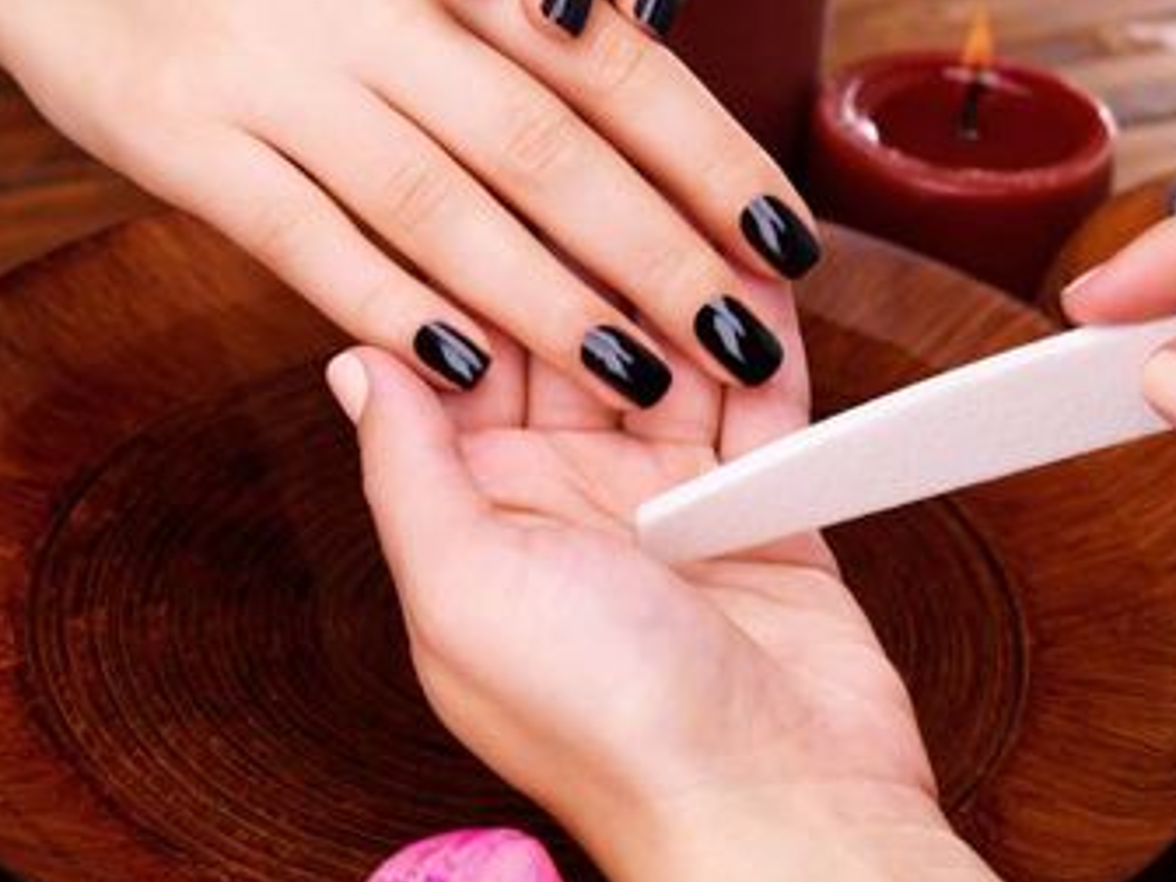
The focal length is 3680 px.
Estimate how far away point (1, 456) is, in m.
0.786
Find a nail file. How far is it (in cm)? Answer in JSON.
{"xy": [1016, 418], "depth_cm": 68.9}
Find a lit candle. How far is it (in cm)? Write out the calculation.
Position in the image: (964, 159)
Edge pixels: (813, 127), (1111, 187)
Size in the image = sqrt((1111 - 813)**2 + (187 - 127)**2) = 304 px
Real size ~ 7.6 cm
Depth = focal length * real size / size in the image = 3680 * 7.6 / 304 = 92.0 cm
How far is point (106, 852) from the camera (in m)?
0.679
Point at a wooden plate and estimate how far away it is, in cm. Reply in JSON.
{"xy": [257, 628], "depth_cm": 74.6}
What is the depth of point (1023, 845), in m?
0.692
